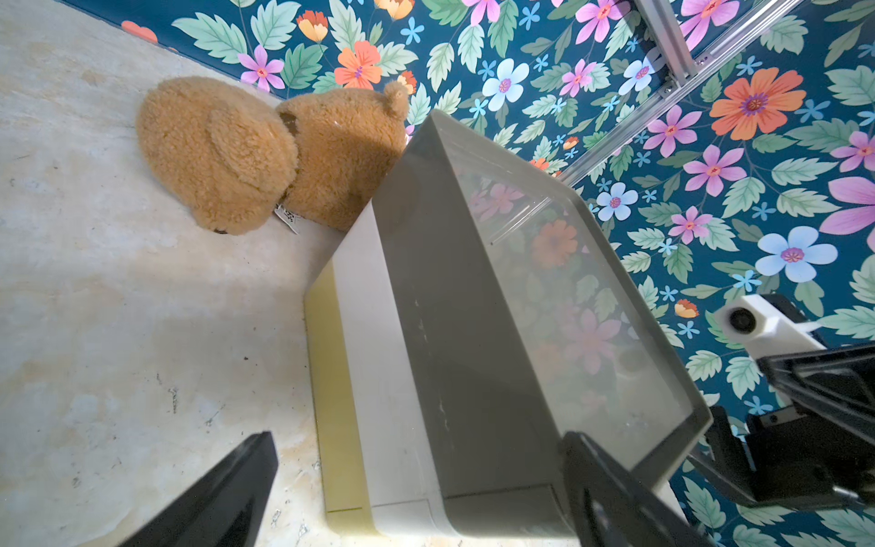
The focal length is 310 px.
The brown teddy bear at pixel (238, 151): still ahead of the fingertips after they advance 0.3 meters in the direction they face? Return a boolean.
False

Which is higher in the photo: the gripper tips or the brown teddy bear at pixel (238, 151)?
The brown teddy bear at pixel (238, 151)

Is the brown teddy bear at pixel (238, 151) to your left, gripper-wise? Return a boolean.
True

